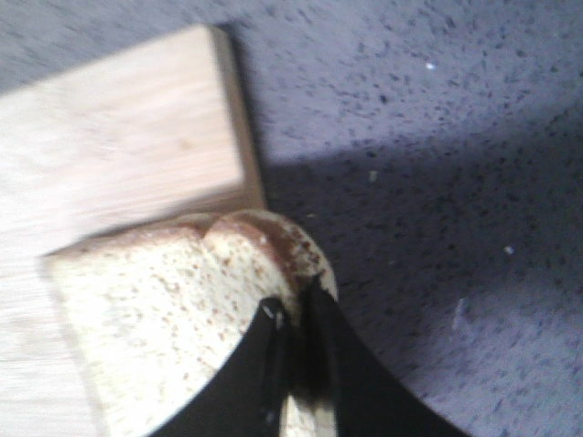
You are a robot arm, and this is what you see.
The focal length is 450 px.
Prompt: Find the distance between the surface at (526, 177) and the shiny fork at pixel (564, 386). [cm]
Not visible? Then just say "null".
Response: null

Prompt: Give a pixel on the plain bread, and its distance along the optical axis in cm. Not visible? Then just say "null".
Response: (156, 310), 15.5 cm

